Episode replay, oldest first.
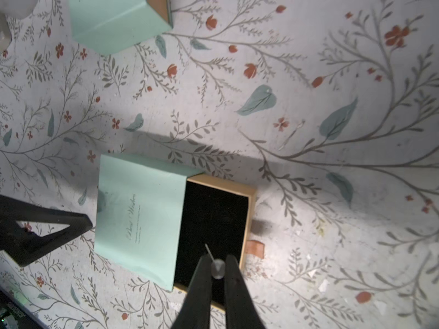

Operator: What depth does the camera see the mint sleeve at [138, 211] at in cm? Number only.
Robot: 15.7
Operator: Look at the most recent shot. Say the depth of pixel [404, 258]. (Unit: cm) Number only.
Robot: 12.7
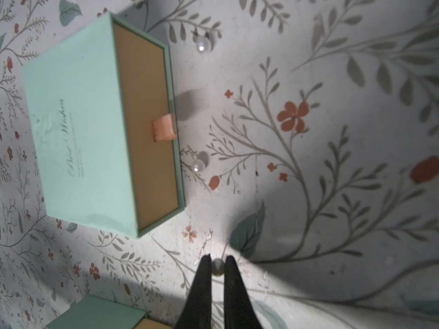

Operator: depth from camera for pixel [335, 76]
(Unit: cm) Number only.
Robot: 7.1
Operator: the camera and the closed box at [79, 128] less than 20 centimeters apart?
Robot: Yes.
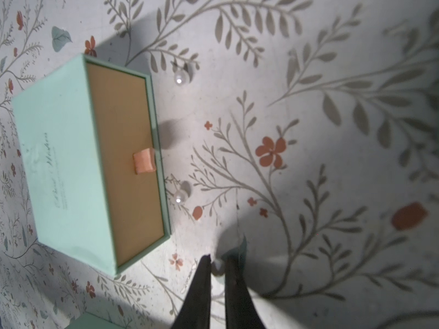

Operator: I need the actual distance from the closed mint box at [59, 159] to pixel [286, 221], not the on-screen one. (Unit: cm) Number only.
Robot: 11.6
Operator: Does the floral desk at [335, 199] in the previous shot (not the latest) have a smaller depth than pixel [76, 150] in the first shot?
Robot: Yes.
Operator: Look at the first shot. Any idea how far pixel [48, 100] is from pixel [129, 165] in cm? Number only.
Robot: 19.5
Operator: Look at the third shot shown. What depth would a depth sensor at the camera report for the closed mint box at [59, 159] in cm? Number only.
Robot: 9.7
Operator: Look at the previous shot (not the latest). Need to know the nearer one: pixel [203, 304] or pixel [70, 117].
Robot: pixel [203, 304]
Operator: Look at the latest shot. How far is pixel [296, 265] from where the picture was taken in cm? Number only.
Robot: 8.0
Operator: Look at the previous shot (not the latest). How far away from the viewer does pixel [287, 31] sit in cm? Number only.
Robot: 7.7
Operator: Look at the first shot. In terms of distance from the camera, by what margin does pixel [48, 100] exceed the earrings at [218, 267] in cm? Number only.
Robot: 16.3
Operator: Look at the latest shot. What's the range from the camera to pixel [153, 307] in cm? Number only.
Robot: 13.5
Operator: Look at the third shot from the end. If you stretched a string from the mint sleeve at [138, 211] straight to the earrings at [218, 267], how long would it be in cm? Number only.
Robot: 9.9
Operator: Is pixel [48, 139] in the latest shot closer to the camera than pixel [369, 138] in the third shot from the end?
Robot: Yes.
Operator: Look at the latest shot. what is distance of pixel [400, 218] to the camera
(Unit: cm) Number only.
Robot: 6.0
